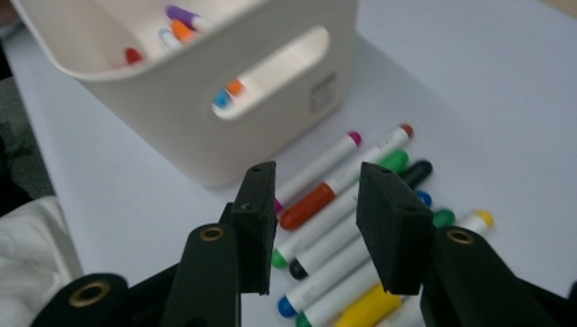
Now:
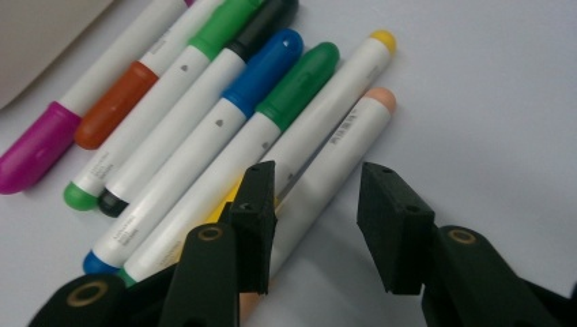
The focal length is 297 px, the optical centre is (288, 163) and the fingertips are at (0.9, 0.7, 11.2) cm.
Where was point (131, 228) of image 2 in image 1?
[310, 291]
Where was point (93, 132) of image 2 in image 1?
[291, 221]
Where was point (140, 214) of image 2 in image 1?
[315, 284]
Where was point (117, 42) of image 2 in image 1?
[312, 164]
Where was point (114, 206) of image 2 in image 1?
[299, 273]
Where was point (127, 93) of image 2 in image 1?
[316, 202]
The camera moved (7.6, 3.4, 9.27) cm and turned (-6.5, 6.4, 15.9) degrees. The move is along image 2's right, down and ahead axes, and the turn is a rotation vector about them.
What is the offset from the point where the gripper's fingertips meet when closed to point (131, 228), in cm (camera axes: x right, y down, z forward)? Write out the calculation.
In image 1: (310, 291)
Lens distortion: small
Corrected for the turn = (310, 291) rotated by (6.5, -6.4, -15.9) degrees = (305, 246)
Parallax in x = 305 - 131 = 174 px
Pixels from centre = 305 - 288 = 17 px
Depth = (focal length * move right - pixels from centre * move ahead) / parallax = (297 * 7.6 - 17 * 9.27) / 174 = (2257.2 - 157.59) / 174 = 2099.61 / 174 = 12.1 cm
Right of the camera = (x - centre x) * depth / focal length = (131 - 288) * 12.1 / 297 = -6.4 cm
Down from the camera = (y - centre y) * depth / focal length = (228 - 163) * 12.1 / 297 = 2.6 cm
From the fingertips = (right, down, depth) - fingertips = (-6.4, 2.6, 12.1) - (0.9, 0.7, 11.2) = (-7.3, 1.9, 0.9) cm
Would closing now pinch that exact spot? no
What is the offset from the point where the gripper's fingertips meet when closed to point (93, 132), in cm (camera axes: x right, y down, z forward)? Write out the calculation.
In image 1: (291, 221)
Lens distortion: small
Corrected for the turn = (291, 221) rotated by (6.5, -6.4, -15.9) degrees = (269, 189)
Parallax in x = 269 - 93 = 176 px
Pixels from centre = 269 - 288 = -19 px
Depth = (focal length * move right - pixels from centre * move ahead) / parallax = (297 * 7.6 - (-19) * 9.27) / 176 = (2257.2 - (-176.13)) / 176 = 2433.33 / 176 = 13.8 cm
Right of the camera = (x - centre x) * depth / focal length = (93 - 288) * 13.8 / 297 = -9.1 cm
Down from the camera = (y - centre y) * depth / focal length = (132 - 163) * 13.8 / 297 = -1.4 cm
From the fingertips = (right, down, depth) - fingertips = (-9.1, -1.4, 13.8) - (0.9, 0.7, 11.2) = (-10.0, -2.1, 2.6) cm
Would closing now pinch that exact spot? no
